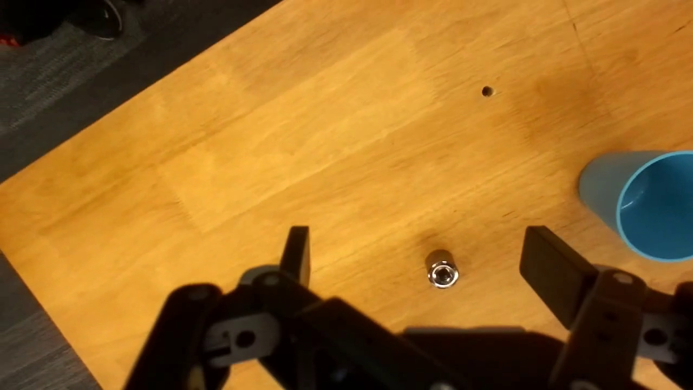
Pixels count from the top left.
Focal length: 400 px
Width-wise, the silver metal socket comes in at 2.5 cm.
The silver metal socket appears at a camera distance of 35.7 cm.
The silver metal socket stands 2.8 cm high.
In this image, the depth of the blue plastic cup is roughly 33.9 cm.
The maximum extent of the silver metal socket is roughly 3.6 cm.
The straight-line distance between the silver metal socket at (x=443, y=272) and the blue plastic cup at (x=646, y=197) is 18.3 cm.
